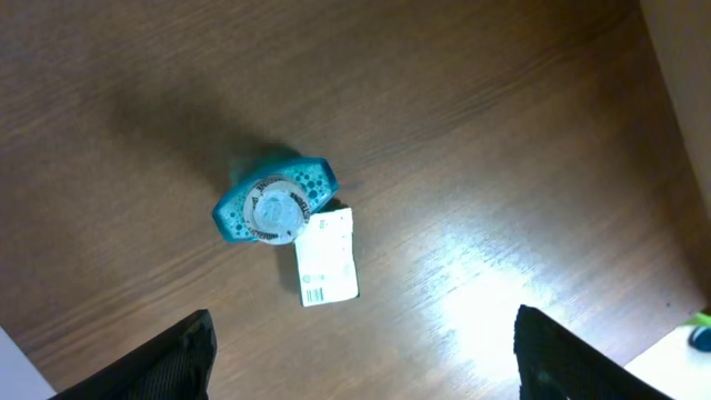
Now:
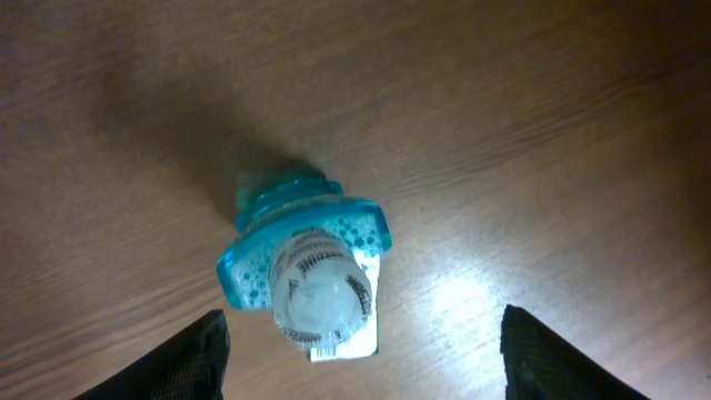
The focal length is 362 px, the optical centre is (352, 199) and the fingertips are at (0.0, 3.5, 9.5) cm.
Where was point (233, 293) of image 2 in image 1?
[225, 229]
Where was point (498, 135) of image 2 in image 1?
[444, 107]
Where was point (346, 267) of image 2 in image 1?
[290, 187]
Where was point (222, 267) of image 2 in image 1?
[216, 212]
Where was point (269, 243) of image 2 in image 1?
[245, 189]
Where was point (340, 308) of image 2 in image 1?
[289, 215]
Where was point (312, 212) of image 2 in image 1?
[274, 166]
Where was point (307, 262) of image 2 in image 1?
[262, 185]
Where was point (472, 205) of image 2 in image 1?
[429, 167]
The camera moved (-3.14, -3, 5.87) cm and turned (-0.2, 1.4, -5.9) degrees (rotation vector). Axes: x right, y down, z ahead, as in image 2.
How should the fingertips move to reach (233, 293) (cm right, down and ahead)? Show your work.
In image 1: (225, 229)
Lens distortion: small
Corrected for the turn = (225, 229) rotated by (0.2, -1.4, 5.9) degrees = (213, 214)
Parallax in y = 214 − 293 = -79 px
Pixels from centre = 214 − 199 = 15 px
Depth = (focal length × move down − pixels from centre × move ahead) / parallax = (362 × (-3) − 15 × 5.87) / (-79) = (-1086 − 88.05) / (-79) = -1174.05 / (-79) = 14.9 cm
Right of the camera = (x − centre x) × depth / focal length = (233 − 352) × 14.9 / 362 = -4.9 cm
Down from the camera = (y − centre y) × depth / focal length = (293 − 199) × 14.9 / 362 = 3.9 cm
From the fingertips = (right, down, depth) − fingertips = (-4.9, 3.9, 14.9) − (0.0, 3.5, 9.5) = (-4.9, 0.4, 5.4) cm
Is that point where the fingertips would close? no
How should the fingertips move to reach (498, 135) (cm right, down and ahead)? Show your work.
In image 1: (444, 107)
Lens distortion: small
Corrected for the turn = (444, 107) rotated by (0.2, -1.4, 5.9) degrees = (444, 116)
Parallax in x = 444 − 498 = -54 px
Pixels from centre = 444 − 352 = 92 px
Depth = (focal length × move right − pixels from centre × move ahead) / parallax = (362 × (-3.14) − 92 × 5.87) / (-54) = (-1136.68 − 540.04) / (-54) = -1676.72 / (-54) = 31.1 cm
Right of the camera = (x − centre x) × depth / focal length = (498 − 352) × 31.1 / 362 = 12.5 cm
Down from the camera = (y − centre y) × depth / focal length = (135 − 199) × 31.1 / 362 = -5.5 cm
From the fingertips = (right, down, depth) − fingertips = (12.5, -5.5, 31.1) − (0.0, 3.5, 9.5) = (12.5, -9.0, 21.6) cm
Is that point where the fingertips would close? no
